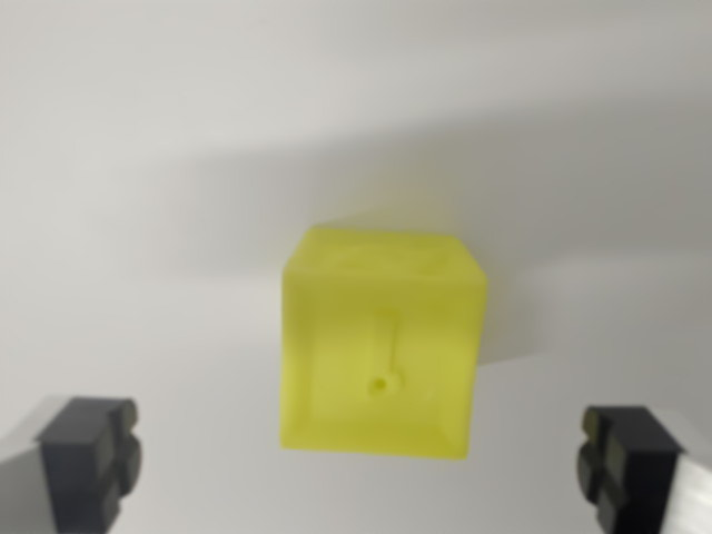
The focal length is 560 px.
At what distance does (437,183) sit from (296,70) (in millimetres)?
59

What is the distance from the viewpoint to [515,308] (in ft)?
0.670

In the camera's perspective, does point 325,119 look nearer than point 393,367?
No

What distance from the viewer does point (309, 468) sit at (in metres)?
0.225

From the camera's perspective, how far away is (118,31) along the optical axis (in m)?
0.178

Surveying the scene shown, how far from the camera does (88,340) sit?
21.0 cm

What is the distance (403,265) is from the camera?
0.161 metres

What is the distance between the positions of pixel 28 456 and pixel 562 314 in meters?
0.171

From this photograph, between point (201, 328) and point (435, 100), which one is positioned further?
point (201, 328)

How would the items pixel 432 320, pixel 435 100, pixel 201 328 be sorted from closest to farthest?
pixel 432 320 → pixel 435 100 → pixel 201 328

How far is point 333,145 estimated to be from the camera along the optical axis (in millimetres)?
187

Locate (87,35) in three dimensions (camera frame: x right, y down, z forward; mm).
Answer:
(-87, -74, 179)

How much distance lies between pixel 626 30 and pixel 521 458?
157mm

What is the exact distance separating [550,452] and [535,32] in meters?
0.154

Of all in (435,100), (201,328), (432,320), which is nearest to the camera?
(432,320)

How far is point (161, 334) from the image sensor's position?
0.686 ft

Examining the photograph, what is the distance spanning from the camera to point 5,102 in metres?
0.185

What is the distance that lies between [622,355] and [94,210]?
0.196 m

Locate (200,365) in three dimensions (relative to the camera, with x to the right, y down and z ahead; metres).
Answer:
(-0.062, 0.036, 0.213)

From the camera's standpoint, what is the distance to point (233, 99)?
0.602 feet

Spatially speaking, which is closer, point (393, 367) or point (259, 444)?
point (393, 367)

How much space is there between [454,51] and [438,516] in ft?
0.584

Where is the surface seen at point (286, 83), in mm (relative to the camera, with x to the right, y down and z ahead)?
(-25, -59, 182)
